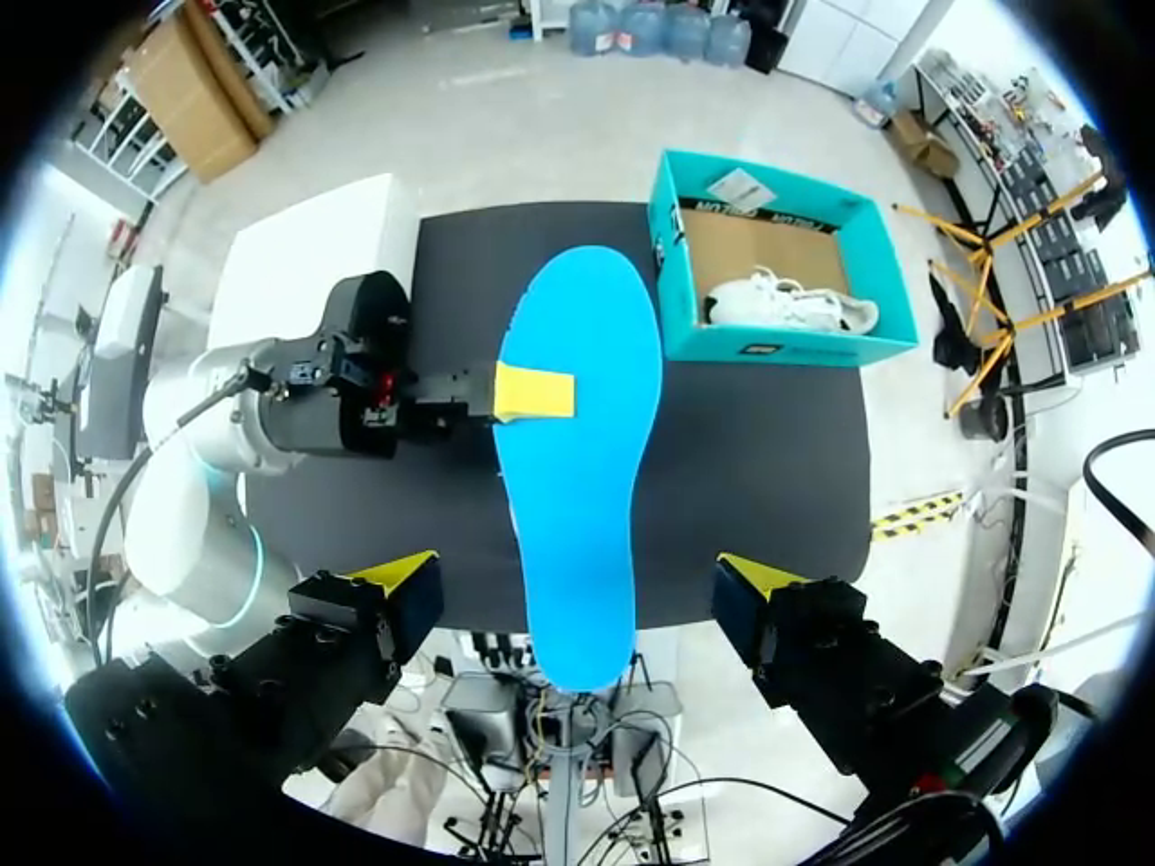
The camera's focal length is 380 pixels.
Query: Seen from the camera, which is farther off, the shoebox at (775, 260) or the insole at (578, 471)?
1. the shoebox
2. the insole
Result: 1. the shoebox
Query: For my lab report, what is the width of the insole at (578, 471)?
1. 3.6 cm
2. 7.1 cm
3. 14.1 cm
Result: 2. 7.1 cm
